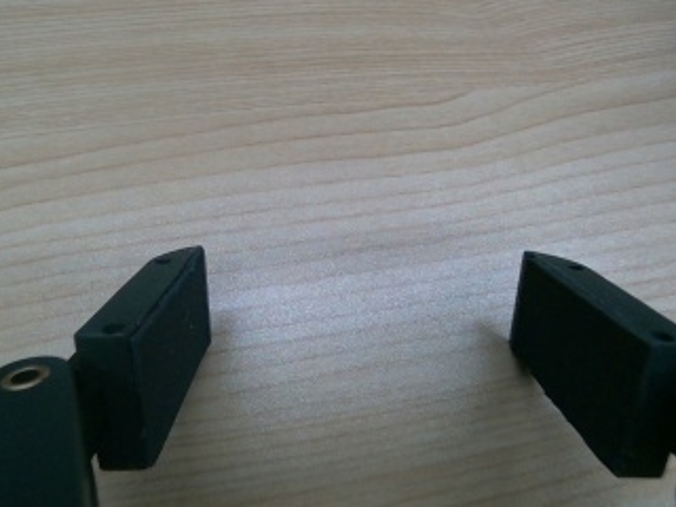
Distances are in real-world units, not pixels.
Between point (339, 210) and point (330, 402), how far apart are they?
0.052 meters

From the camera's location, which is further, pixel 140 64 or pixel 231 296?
pixel 140 64

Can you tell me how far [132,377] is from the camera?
2.51 inches

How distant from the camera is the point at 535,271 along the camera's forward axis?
85 mm

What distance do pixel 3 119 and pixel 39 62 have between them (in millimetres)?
26

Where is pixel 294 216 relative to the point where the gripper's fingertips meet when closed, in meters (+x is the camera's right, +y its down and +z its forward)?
(-0.016, -0.018, 0.013)

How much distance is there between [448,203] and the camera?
5.14 inches

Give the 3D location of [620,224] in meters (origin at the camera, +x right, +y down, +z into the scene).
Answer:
(0.078, -0.008, 0.130)

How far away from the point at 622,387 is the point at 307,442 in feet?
0.202

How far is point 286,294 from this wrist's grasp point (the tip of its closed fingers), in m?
0.018

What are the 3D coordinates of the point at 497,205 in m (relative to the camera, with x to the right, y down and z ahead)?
(0.045, -0.013, 0.131)

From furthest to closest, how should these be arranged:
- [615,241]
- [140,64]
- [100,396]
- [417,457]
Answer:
1. [140,64]
2. [615,241]
3. [417,457]
4. [100,396]

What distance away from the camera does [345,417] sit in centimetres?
10.2

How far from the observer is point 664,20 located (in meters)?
0.173

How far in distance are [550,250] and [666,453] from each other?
0.218 ft

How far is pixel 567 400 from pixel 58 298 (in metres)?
0.115

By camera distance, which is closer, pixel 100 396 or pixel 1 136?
pixel 100 396

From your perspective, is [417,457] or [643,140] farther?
[643,140]

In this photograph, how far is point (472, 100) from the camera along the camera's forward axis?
149mm

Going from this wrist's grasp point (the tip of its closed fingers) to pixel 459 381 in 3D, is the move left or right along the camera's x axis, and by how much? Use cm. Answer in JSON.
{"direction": "right", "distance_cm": 2.4}

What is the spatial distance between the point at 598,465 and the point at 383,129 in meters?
0.103

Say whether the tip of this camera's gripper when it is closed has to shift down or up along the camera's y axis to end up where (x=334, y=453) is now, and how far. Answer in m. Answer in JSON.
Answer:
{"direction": "down", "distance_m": 0.036}

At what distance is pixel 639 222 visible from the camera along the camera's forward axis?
13.0 centimetres

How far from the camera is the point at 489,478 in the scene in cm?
9.8

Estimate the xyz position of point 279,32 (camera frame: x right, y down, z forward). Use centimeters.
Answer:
(-2.1, -7.8, 16.1)

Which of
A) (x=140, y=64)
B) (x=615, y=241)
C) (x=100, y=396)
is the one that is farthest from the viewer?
(x=140, y=64)

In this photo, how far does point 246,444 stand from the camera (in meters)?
0.099
